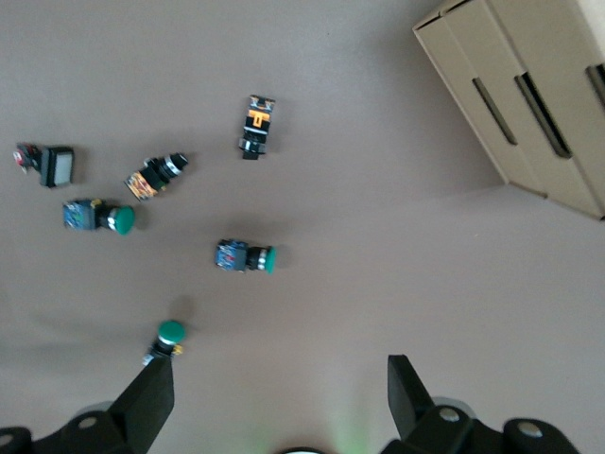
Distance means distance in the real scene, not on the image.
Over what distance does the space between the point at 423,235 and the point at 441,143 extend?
12.9 centimetres

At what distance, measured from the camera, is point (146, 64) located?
434 millimetres

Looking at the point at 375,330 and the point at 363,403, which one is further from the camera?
the point at 363,403

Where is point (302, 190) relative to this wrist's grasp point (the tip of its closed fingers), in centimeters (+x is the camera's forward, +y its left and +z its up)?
(32.9, -0.7, 11.1)

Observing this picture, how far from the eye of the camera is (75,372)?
22.83 inches

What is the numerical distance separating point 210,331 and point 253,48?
0.404m

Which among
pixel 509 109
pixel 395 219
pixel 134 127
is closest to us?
pixel 509 109

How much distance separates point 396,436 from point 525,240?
406 mm

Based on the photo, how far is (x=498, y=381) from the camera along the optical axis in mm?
616

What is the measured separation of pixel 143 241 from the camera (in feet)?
1.672

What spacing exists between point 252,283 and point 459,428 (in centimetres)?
45.7

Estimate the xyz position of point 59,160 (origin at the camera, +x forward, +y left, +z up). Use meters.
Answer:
(0.443, 0.300, 0.083)

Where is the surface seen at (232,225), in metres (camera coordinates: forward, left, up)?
(0.506, 0.100, 0.004)

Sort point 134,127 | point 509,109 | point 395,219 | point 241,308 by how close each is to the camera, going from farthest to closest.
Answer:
point 241,308 → point 395,219 → point 134,127 → point 509,109

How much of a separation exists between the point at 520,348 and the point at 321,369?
0.327 metres

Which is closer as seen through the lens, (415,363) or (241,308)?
(241,308)

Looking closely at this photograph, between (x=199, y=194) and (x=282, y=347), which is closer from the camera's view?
(x=199, y=194)

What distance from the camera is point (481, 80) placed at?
14.45 inches

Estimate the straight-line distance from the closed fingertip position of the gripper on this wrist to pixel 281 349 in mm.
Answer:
436

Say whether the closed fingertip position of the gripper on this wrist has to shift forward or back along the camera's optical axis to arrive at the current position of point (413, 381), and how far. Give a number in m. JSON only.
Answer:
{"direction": "back", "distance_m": 0.040}

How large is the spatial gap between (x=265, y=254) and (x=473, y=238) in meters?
0.298

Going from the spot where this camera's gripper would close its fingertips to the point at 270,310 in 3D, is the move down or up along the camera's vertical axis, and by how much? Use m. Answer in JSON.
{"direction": "down", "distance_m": 0.065}

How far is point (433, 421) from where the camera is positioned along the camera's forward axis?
0.330 feet

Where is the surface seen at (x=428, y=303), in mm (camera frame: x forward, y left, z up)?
(559, -190, -114)

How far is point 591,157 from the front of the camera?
0.293 m

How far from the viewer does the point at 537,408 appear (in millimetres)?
640

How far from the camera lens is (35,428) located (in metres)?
0.614
